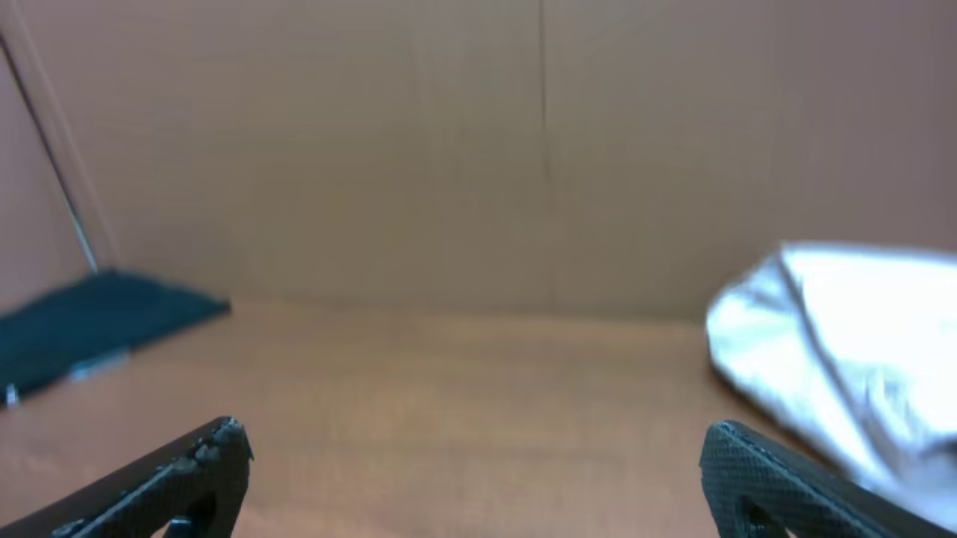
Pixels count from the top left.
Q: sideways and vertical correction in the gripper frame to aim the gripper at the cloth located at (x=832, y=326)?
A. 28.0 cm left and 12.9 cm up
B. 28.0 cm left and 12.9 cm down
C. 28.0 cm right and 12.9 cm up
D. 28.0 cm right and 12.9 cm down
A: D. 28.0 cm right and 12.9 cm down
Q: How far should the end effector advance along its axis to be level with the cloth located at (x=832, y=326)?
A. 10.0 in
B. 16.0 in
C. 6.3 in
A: A. 10.0 in
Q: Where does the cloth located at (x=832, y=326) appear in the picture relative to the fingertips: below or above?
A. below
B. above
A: B. above
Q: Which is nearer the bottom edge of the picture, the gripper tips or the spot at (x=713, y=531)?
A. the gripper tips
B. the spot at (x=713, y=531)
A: B. the spot at (x=713, y=531)
